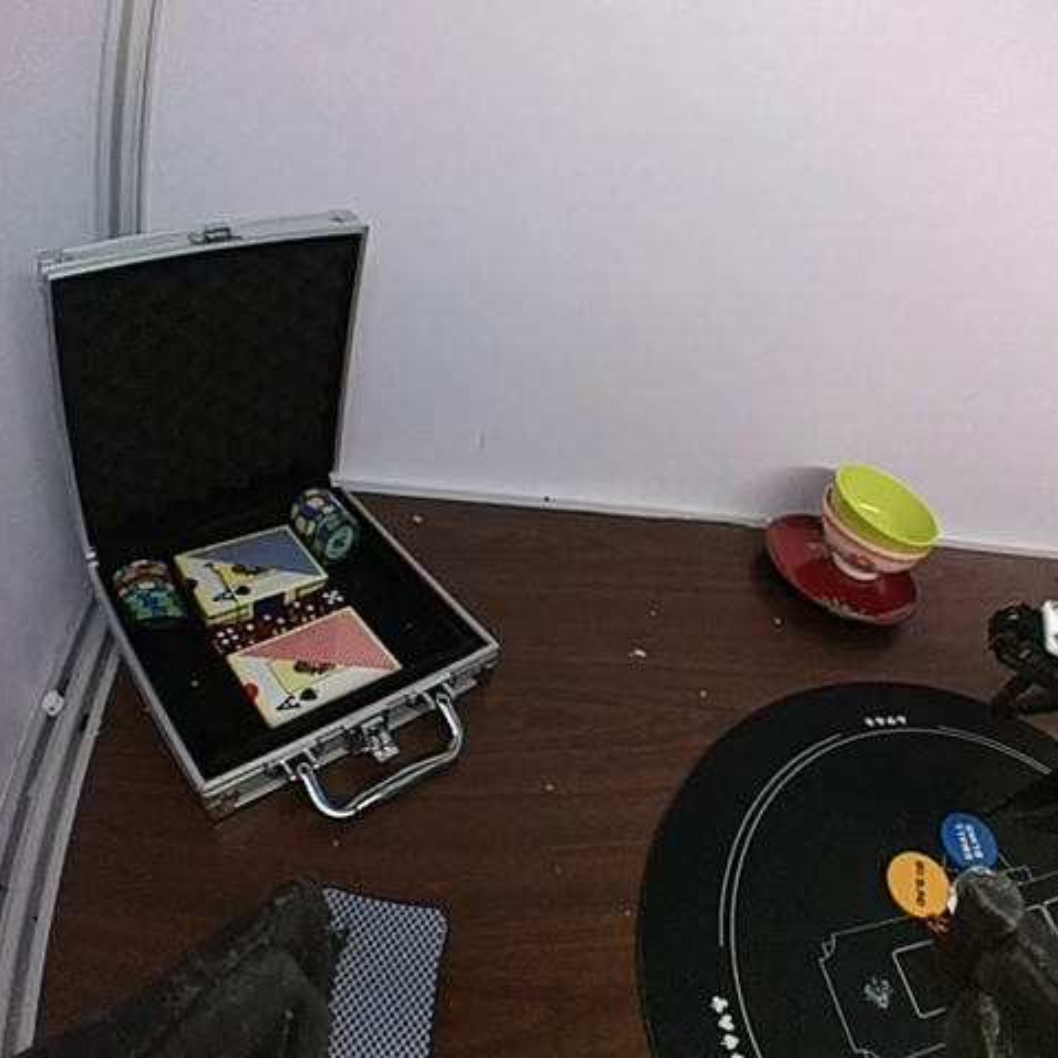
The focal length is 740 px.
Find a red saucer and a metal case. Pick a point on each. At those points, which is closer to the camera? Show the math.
Red saucer: at (882, 600), depth ≈ 65.6 cm
Metal case: at (117, 527), depth ≈ 41.2 cm
Depths: 41.2 < 65.6
Closer to the camera: metal case
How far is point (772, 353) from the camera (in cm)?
64.1
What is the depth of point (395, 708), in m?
0.409
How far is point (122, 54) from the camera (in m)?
0.343
